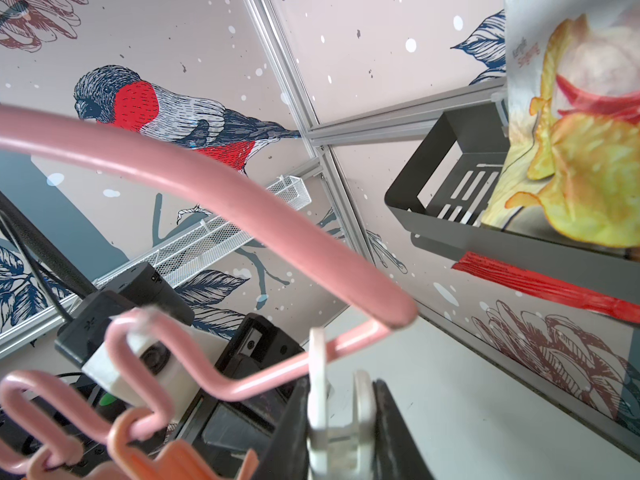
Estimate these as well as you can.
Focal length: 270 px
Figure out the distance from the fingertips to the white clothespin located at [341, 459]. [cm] That's about 2.1 centimeters.
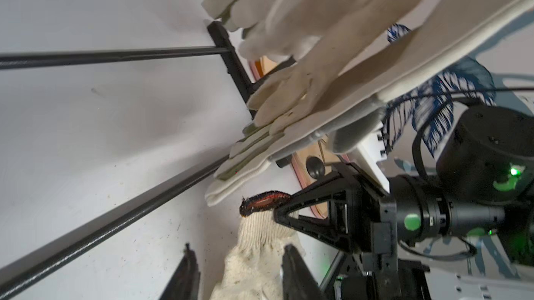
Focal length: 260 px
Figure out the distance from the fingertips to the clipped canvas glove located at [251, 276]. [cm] That's about 27.2 centimeters.
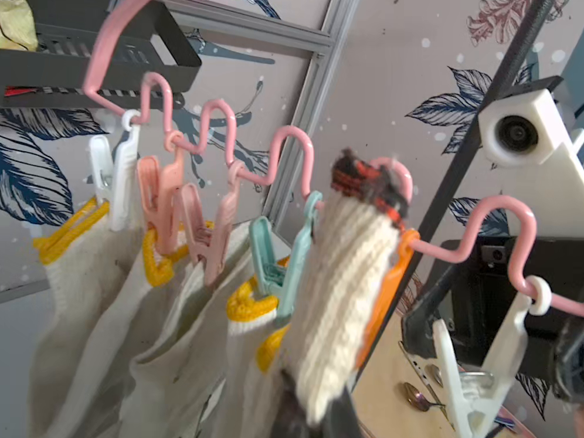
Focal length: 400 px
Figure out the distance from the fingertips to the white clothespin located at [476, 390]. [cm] That's about 14.2 centimeters.
